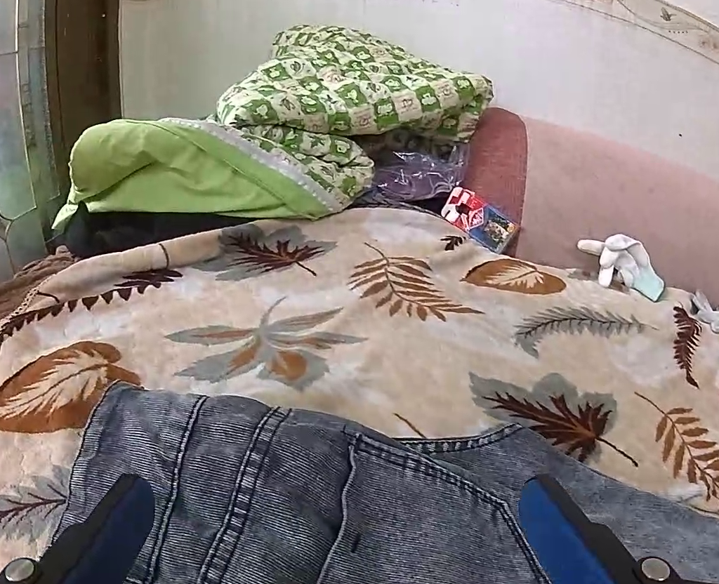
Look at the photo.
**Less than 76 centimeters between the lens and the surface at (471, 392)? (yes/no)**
Yes

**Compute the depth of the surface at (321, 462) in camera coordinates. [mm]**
201 millimeters

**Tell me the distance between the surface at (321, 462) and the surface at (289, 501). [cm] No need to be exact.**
3 centimeters

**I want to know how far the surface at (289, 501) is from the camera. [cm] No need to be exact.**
18 centimeters

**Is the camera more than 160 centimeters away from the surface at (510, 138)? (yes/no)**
No

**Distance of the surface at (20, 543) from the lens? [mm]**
161 millimeters

